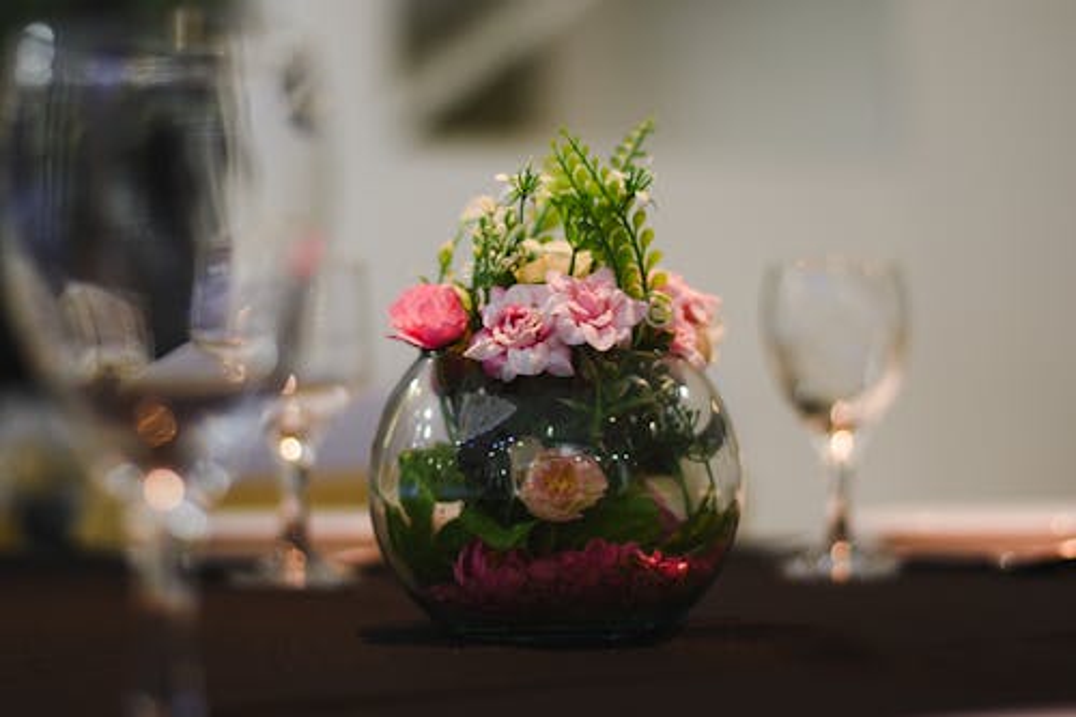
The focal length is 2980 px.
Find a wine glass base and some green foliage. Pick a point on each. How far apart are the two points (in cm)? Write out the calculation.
Wine glass base: at (295, 571), depth ≈ 174.0 cm
Green foliage: at (607, 205), depth ≈ 137.1 cm
Offset in the image plane ≈ 26.1 cm
Depth offset = 174.0 - 137.1 = 36.9 cm
Total distance = √(offset in the image plane² + depth offset²) = √(26.1² + 36.9²) = 45.2 cm
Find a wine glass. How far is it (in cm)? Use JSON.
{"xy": [313, 416], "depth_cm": 187.9}
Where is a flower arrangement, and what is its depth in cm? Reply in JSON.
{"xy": [558, 412], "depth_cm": 135.6}
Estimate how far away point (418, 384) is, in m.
1.39
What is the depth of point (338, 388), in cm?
188.2
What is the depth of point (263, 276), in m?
1.06
